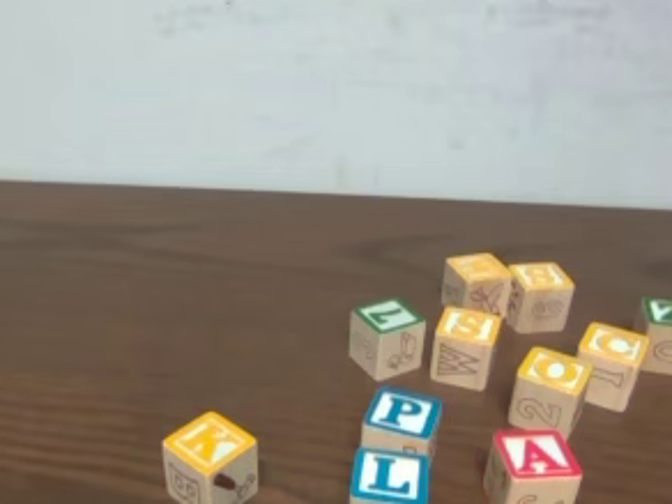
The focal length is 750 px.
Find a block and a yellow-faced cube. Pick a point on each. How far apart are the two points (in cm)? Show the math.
Block: pixel (210, 449), depth ≈ 31.4 cm
Yellow-faced cube: pixel (546, 401), depth ≈ 35.0 cm
Offset across the image ≈ 15.6 cm
Depth offset = 35.0 - 31.4 = 3.6 cm
Total distance = √(offset across the image² + depth offset²) = √(15.6² + 3.6²) = 16.0 cm
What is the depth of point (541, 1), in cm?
51.7
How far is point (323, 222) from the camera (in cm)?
56.8
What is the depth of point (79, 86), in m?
0.602
